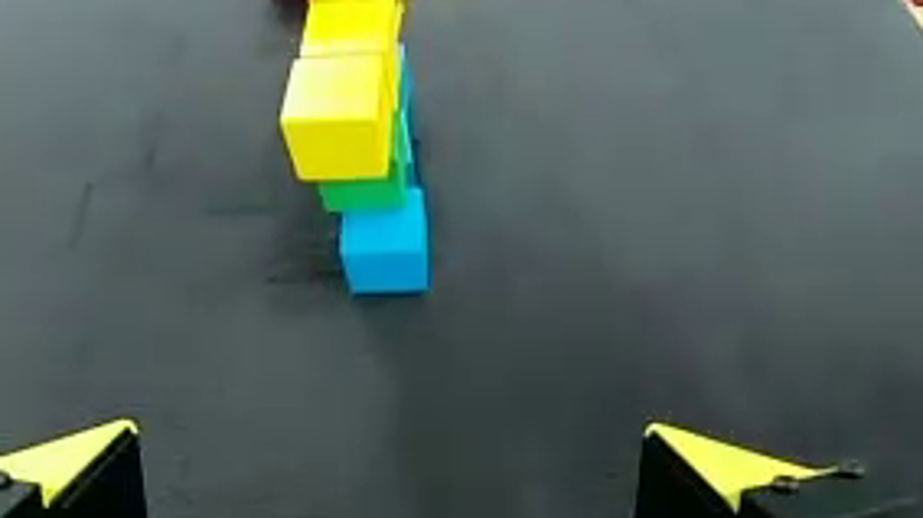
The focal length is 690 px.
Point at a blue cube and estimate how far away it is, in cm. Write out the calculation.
Position in the image: (379, 242)
Endpoints: (340, 246), (424, 240)
Size in the image = sqrt((424 - 340)^2 + (246 - 240)^2) = 84 px
Physical size: about 3.1 cm
Distance = focal length * physical size / size in the image = 690 * 3.1 / 84 = 25.5 cm
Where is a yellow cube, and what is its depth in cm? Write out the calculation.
Position in the image: (337, 102)
Endpoints: (339, 57), (339, 180)
Size in the image = 180 - 57 = 123 px
Physical size: about 4.0 cm
Distance = focal length * physical size / size in the image = 690 * 4.0 / 123 = 22.4 cm
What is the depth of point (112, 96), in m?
0.36
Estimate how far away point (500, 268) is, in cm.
27.1
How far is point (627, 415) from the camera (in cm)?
22.6
